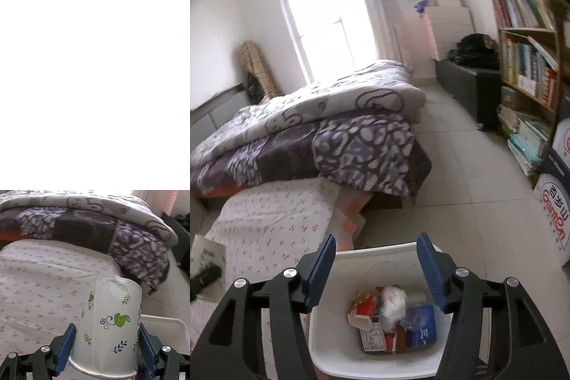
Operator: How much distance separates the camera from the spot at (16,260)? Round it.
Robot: 0.35 m
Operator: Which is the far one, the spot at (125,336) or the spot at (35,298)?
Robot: the spot at (35,298)
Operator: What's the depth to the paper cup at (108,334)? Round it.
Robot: 0.08 m
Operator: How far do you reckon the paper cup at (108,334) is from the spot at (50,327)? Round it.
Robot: 0.20 m
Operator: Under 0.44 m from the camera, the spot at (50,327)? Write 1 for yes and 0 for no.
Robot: 1
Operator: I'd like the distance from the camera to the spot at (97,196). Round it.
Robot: 0.90 m
